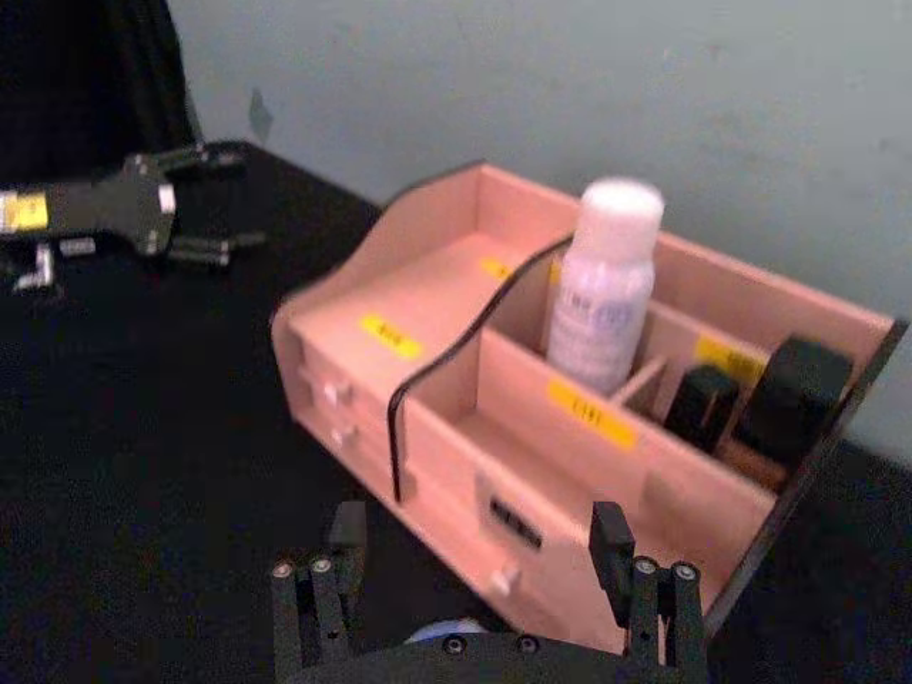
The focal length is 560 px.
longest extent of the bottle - 0.10m
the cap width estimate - 0.03m
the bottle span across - 0.04m
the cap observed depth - 0.23m
